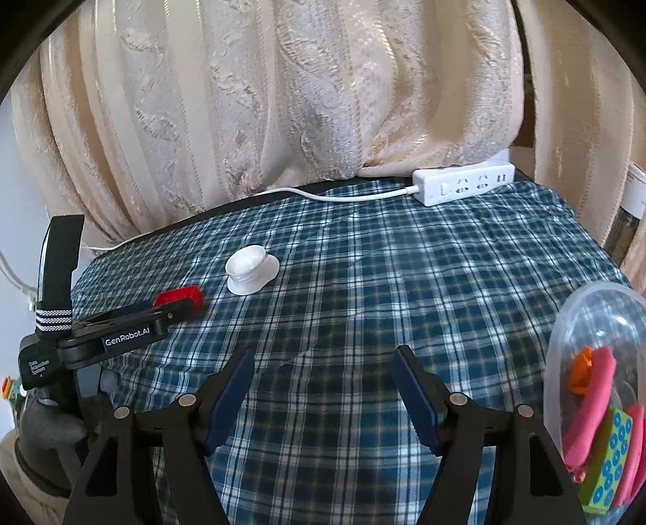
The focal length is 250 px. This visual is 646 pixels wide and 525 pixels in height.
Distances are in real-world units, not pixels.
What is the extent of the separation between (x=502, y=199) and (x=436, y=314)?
248mm

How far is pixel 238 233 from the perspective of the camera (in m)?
0.361

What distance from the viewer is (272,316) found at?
0.229 m

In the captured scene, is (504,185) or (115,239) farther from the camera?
(115,239)

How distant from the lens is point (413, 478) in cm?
10.9

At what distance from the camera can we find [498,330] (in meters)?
0.161

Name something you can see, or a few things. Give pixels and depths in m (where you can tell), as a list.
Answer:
- white power strip (464, 184): 0.289 m
- red brick (180, 297)
- white cap (250, 269): 0.252 m
- clear plastic bowl (598, 307)

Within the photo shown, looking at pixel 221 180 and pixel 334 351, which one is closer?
pixel 334 351

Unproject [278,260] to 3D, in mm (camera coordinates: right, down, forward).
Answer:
(-54, -29, 289)

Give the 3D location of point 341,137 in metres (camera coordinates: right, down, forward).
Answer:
(0.023, -0.202, 0.300)

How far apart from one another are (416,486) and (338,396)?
0.084 meters

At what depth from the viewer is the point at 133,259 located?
423 mm

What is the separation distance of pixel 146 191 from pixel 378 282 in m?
0.520

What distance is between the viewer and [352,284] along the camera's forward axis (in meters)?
0.235

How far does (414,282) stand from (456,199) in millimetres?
179

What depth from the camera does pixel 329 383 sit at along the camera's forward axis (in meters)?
0.170

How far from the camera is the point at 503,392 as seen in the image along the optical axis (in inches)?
5.03

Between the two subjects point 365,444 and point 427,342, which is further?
point 427,342
